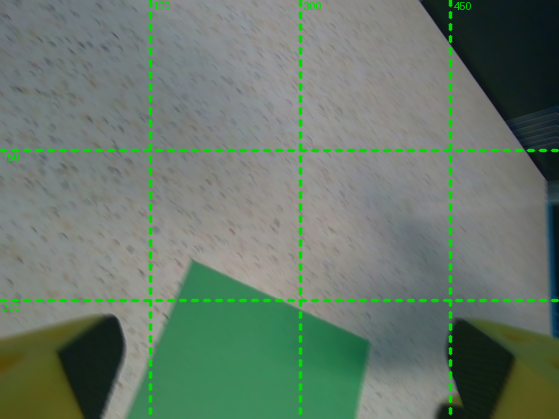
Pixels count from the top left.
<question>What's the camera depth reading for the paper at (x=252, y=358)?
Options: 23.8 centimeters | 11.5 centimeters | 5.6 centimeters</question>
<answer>23.8 centimeters</answer>
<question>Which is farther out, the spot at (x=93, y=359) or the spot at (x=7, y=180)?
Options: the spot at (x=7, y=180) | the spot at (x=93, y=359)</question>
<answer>the spot at (x=7, y=180)</answer>
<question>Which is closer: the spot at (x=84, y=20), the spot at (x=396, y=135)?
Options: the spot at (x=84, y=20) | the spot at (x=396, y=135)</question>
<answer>the spot at (x=84, y=20)</answer>
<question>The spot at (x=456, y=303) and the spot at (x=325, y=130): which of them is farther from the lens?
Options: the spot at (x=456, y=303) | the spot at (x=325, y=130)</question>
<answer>the spot at (x=456, y=303)</answer>
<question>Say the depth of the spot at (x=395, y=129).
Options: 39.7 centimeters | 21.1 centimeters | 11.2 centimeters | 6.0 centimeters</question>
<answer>39.7 centimeters</answer>
